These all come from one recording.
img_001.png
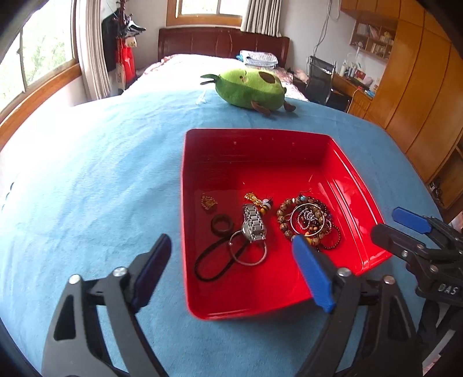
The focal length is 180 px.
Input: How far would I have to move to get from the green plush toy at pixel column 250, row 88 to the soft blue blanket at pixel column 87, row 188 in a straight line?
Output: about 39.9 cm
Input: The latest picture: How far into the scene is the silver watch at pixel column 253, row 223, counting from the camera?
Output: about 20.7 cm
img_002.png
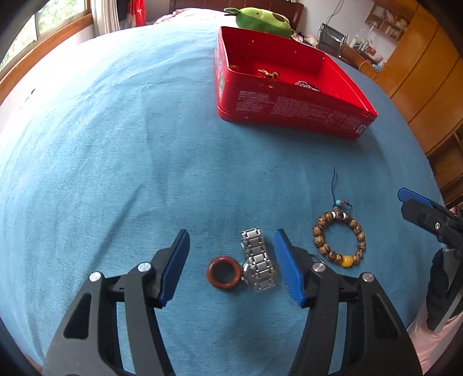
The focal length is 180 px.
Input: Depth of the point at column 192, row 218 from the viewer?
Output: about 15.4 cm
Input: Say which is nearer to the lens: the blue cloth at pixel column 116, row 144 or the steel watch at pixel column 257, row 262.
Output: the steel watch
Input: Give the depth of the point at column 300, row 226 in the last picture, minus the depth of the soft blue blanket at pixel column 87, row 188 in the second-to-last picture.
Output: -5.8 cm
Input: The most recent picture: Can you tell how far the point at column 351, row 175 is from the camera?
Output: about 21.7 cm
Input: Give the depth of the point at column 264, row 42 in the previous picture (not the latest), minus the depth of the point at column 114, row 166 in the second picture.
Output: 161.1 cm
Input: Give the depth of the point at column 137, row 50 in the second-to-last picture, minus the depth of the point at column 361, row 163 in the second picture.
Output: 137.2 cm
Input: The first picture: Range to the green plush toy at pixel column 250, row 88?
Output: about 37.0 cm
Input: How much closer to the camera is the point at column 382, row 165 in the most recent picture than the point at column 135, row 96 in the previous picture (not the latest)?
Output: 19.8 cm
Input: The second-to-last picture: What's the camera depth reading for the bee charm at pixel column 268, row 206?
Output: about 23.5 cm
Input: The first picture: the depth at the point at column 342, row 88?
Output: about 175.5 cm
